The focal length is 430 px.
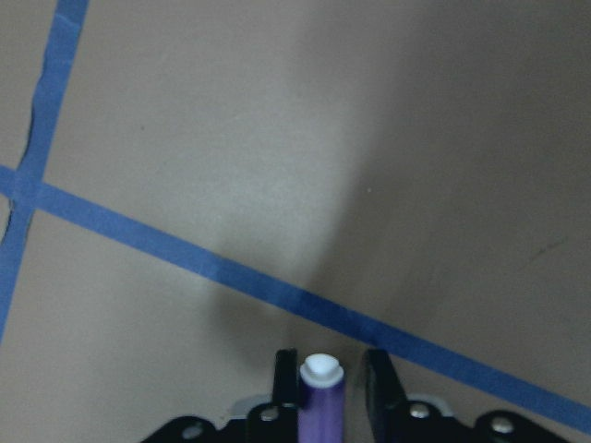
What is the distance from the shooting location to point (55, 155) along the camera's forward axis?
14.6 cm

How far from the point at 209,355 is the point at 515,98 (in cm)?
13.6

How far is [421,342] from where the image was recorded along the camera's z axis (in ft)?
0.499

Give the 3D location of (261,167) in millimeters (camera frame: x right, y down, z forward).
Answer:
(-12, -19, 143)

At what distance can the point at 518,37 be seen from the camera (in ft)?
0.422

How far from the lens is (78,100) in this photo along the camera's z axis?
0.465 ft

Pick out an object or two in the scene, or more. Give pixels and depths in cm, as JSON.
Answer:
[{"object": "purple pen", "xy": [321, 397], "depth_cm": 14.6}]

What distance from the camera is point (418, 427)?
10.6 cm

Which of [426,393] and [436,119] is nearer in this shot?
[436,119]

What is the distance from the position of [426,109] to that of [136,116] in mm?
94

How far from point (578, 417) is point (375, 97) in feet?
0.446

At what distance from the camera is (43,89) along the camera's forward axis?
142mm

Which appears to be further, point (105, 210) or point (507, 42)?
point (105, 210)

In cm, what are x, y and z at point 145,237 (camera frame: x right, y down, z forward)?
(-5.4, 0.5, 15.1)

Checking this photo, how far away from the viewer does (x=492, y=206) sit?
0.460ft

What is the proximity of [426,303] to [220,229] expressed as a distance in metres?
0.076

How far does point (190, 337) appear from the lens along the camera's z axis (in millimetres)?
158
